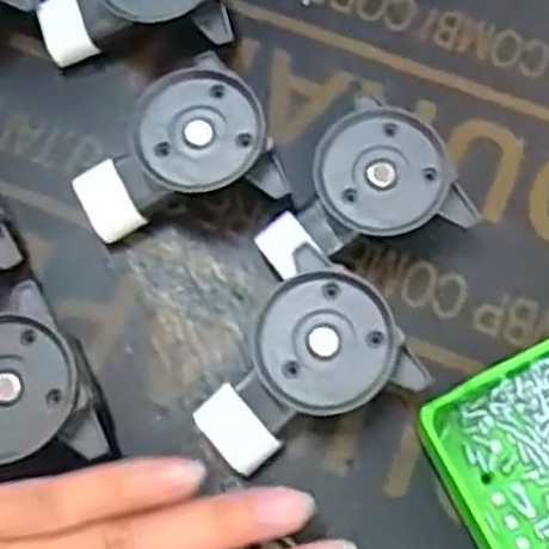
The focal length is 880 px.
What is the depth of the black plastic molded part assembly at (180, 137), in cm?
29.7
